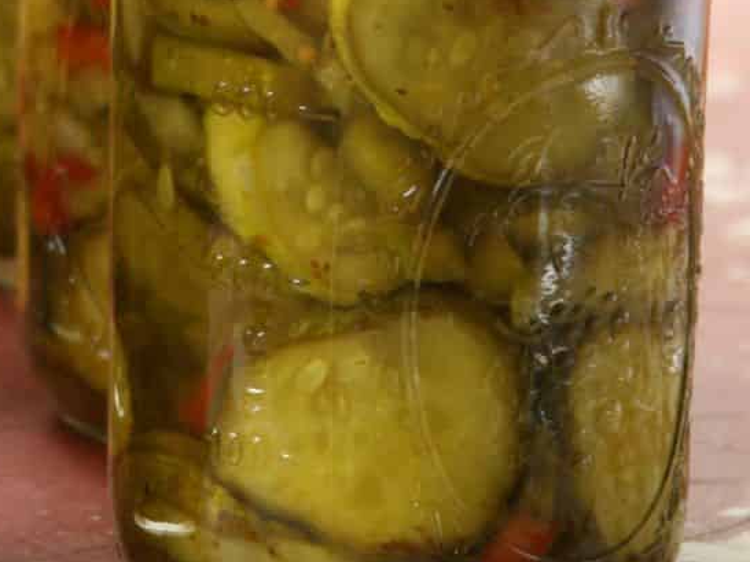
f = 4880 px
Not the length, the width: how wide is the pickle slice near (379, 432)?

It's about 0.039 m across.

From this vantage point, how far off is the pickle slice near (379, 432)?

Maybe 0.638 m.

